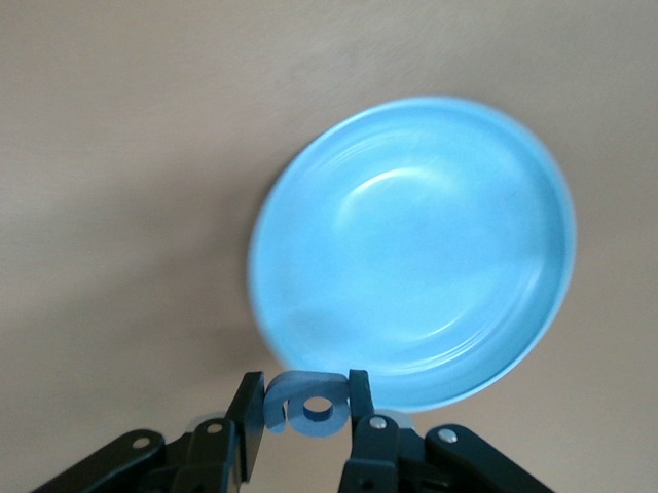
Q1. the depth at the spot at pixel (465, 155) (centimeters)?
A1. 24.2

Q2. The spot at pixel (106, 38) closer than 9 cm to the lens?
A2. No.

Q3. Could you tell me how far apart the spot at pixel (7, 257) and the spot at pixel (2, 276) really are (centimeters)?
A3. 1.3

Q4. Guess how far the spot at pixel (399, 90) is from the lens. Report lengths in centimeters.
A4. 23.3

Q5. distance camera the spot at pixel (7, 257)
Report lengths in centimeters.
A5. 23.2

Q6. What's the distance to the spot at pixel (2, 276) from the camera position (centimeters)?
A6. 23.5

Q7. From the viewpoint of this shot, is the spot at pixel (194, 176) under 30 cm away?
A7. Yes.

